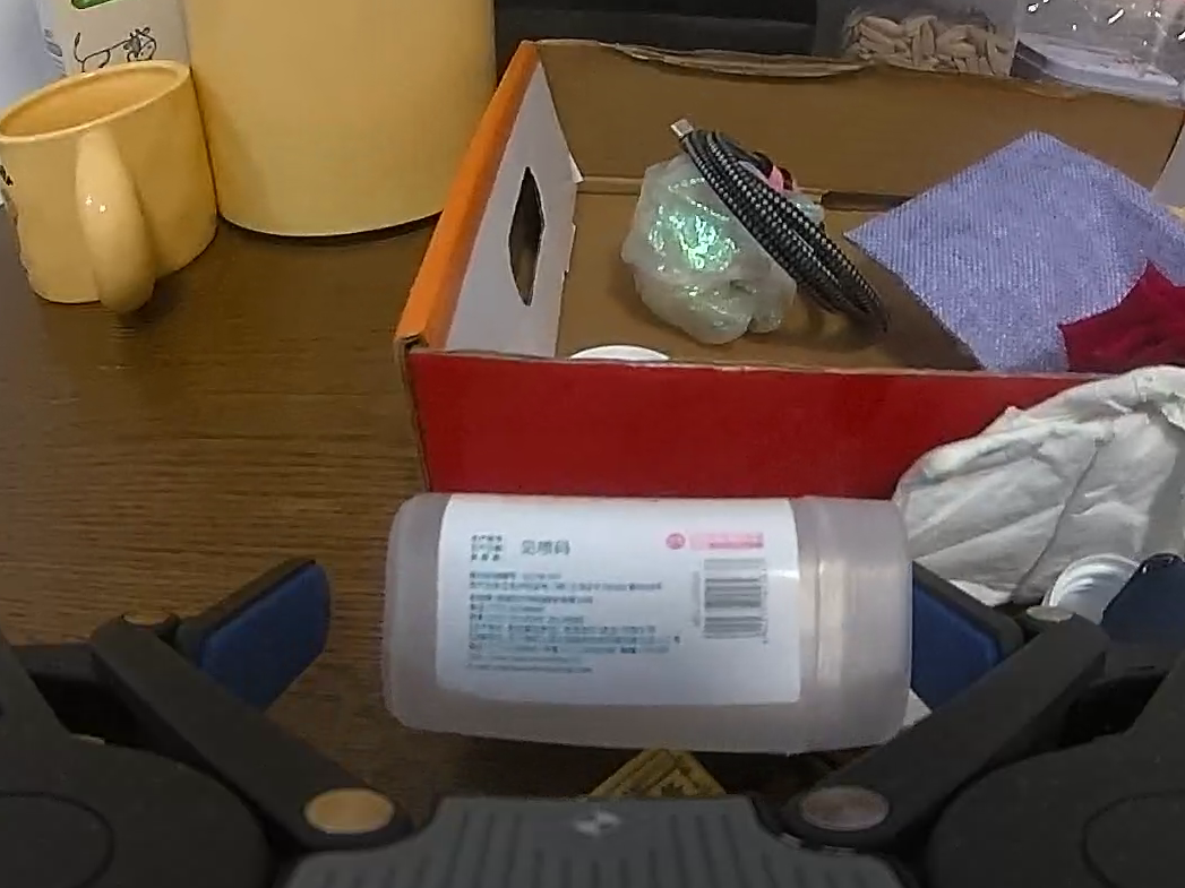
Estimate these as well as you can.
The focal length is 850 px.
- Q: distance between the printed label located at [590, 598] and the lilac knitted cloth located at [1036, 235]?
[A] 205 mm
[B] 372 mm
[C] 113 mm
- A
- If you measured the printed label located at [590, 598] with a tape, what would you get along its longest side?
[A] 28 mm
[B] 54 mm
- B
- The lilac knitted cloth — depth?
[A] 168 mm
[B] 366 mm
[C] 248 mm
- C
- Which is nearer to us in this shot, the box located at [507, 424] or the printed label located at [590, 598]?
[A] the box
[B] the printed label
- B
